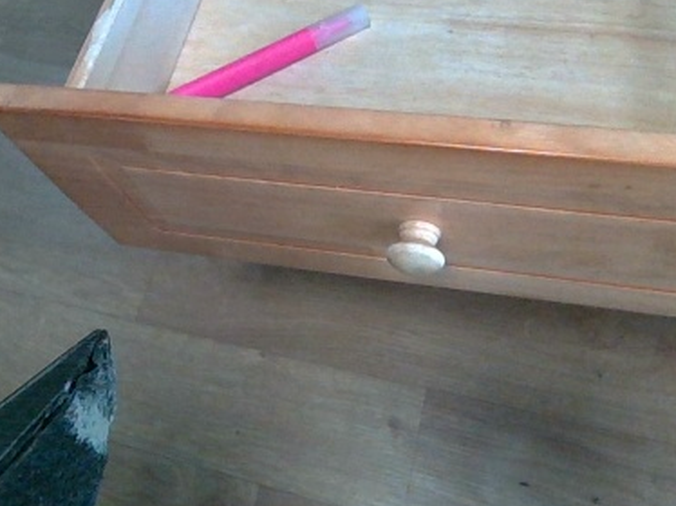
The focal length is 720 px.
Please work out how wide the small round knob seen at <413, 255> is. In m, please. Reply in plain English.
The small round knob seen at <413, 255> is roughly 0.020 meters across.
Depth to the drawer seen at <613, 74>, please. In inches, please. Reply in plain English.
The camera is separated from the drawer seen at <613, 74> by 14.8 inches.
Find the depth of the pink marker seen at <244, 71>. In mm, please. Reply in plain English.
The depth of the pink marker seen at <244, 71> is 408 millimeters.
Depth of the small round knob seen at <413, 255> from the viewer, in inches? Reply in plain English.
Along the camera's viewing axis, the small round knob seen at <413, 255> is 11.8 inches out.
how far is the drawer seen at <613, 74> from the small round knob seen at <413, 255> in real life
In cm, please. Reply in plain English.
A straight line from the small round knob seen at <413, 255> to the drawer seen at <613, 74> would be 16.2 centimeters long.
